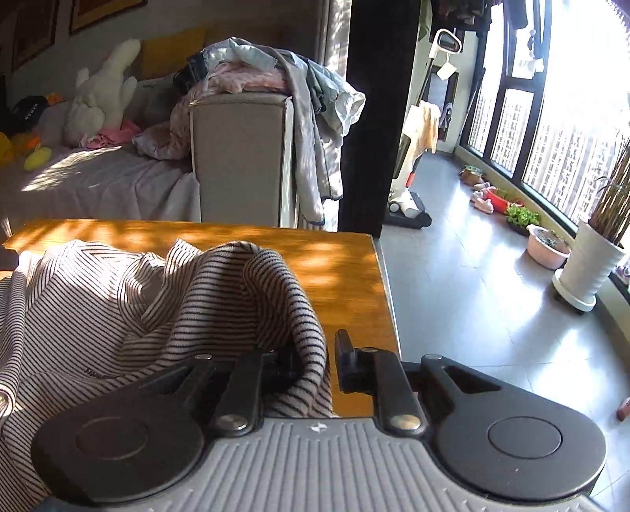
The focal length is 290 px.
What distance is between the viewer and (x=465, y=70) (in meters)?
2.71

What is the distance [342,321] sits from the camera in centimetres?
24.3

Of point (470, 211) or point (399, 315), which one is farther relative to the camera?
point (470, 211)

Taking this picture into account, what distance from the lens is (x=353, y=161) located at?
112.9 centimetres

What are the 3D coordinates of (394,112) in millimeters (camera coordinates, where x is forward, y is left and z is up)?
(1036, -305, 620)

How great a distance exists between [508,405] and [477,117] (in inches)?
153.25

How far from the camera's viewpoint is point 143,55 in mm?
1012

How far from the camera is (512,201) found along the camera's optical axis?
2037 mm

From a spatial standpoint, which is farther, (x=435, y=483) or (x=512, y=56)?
(x=512, y=56)

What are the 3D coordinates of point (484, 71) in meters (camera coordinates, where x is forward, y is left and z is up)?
(2.550, -2.012, 2.367)

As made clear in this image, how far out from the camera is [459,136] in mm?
3236

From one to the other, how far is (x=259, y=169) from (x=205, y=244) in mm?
413

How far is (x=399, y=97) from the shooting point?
3.276 feet

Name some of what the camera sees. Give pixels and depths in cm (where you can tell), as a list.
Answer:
- striped garment [276, 284]: 13.5 cm
- desk [347, 276]: 29.2 cm
- white potted plant [591, 268]

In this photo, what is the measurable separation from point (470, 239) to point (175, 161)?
61.18 inches

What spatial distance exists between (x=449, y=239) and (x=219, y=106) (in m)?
1.37

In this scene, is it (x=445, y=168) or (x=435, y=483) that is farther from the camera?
(x=445, y=168)

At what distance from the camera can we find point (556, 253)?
1315 millimetres
